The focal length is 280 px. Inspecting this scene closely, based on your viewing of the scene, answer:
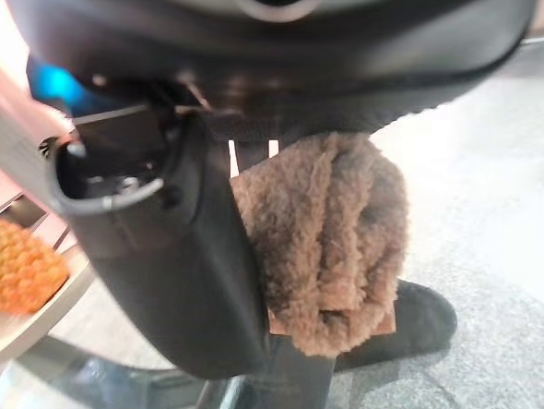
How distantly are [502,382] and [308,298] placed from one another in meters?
0.417

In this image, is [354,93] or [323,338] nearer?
[354,93]

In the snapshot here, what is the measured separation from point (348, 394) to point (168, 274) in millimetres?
468

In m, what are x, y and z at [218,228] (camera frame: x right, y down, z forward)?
(-0.012, 0.006, 0.064)

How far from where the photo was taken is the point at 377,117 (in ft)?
0.226

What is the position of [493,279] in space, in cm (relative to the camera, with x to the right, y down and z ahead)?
(34.0, 11.5, 42.4)

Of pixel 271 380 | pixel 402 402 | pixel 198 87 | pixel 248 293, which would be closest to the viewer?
pixel 198 87

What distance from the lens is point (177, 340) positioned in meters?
0.073

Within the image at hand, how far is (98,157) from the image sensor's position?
5.6 cm

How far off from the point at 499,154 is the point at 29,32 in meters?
0.760

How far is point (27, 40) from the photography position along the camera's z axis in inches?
1.84

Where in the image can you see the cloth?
[328, 237]

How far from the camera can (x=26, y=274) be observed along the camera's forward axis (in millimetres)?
325

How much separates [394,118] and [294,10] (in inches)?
1.52

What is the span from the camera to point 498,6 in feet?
0.149

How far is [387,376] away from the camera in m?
0.403

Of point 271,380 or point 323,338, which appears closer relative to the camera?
point 323,338

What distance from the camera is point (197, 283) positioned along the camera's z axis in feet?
0.212
